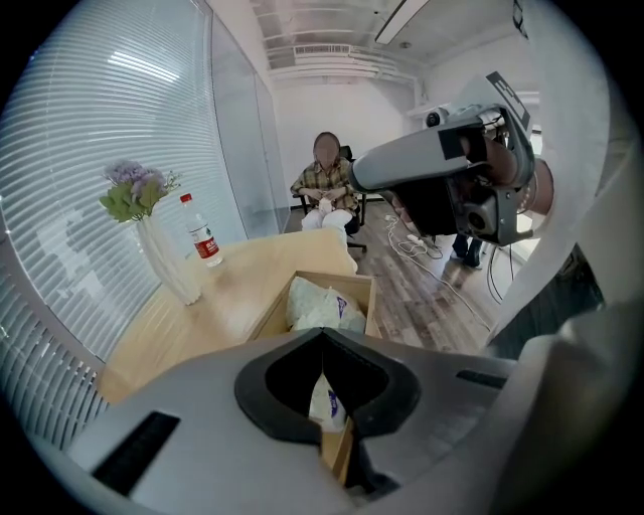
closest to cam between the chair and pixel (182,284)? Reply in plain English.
Pixel (182,284) sits closer.
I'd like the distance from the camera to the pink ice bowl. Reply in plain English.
I'd need a view that shows the pink ice bowl, and this one doesn't.
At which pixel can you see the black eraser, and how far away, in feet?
I can't see the black eraser here.
